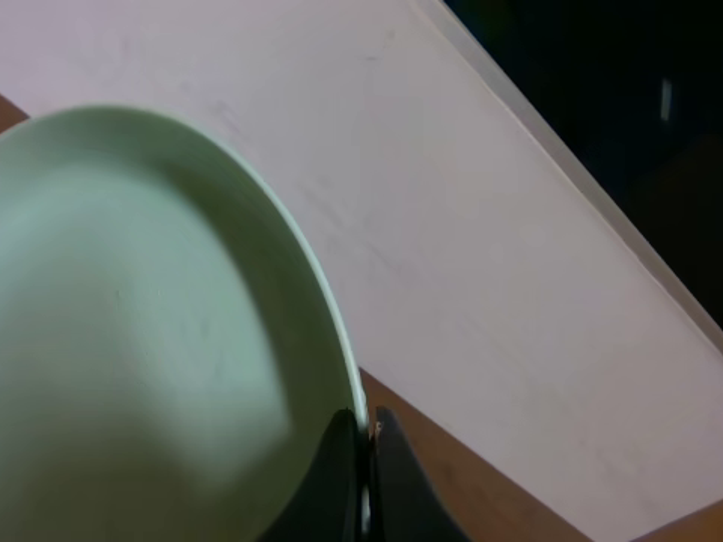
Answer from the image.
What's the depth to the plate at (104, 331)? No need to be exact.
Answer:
14 cm
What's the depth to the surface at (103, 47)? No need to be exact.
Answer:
47 cm
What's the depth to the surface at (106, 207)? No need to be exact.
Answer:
14 cm
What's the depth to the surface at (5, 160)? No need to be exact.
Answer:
14 cm
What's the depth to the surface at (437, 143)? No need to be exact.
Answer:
52 cm
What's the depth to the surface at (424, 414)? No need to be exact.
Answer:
70 cm
